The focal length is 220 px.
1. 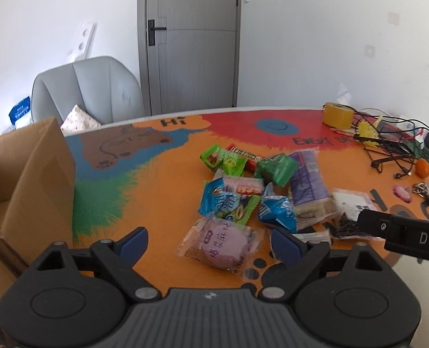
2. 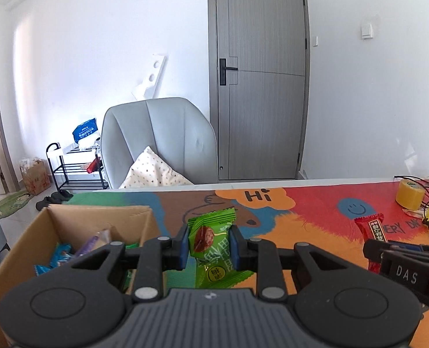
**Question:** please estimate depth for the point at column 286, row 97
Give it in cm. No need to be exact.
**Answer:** 173cm or so.

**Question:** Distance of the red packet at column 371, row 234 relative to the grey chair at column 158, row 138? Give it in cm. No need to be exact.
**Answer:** I get 81cm.

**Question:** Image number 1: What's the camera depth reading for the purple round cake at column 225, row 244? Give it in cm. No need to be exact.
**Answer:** 17cm.

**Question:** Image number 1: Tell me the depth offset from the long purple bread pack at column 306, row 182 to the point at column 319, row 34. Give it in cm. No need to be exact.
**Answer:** Roughly 60cm farther from the camera.

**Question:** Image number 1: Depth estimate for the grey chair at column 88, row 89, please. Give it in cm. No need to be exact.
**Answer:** I'd say 72cm.

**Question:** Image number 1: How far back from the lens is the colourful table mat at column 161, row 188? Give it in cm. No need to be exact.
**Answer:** That's 26cm.

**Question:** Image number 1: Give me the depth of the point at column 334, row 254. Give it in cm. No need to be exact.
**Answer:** About 8cm from the camera.

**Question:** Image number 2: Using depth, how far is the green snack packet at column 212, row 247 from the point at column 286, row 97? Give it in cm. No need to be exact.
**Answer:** They're about 186cm apart.

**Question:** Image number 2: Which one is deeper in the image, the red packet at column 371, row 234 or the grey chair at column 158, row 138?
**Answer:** I think the grey chair.

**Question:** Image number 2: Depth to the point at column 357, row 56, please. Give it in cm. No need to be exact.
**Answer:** It's about 93cm away.

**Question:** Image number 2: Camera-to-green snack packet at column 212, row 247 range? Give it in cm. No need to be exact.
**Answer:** Roughly 13cm.

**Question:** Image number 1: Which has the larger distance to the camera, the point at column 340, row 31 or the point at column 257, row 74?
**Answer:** It would be the point at column 257, row 74.

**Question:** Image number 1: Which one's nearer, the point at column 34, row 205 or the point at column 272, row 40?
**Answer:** That would be the point at column 34, row 205.

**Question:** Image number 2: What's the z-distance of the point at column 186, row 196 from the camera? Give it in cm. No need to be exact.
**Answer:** I'd estimate 44cm.

